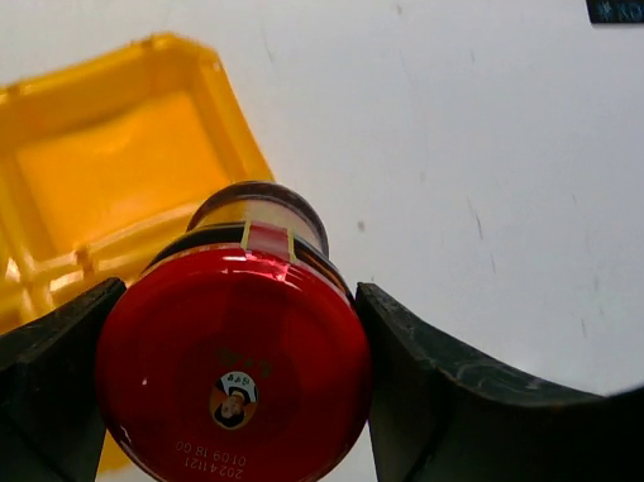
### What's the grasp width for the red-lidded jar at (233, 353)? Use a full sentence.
For the red-lidded jar at (233, 353), the width is 6.0 cm.

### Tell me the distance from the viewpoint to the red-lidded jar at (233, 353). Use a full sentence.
From the lens, the red-lidded jar at (233, 353) is about 10.6 cm away.

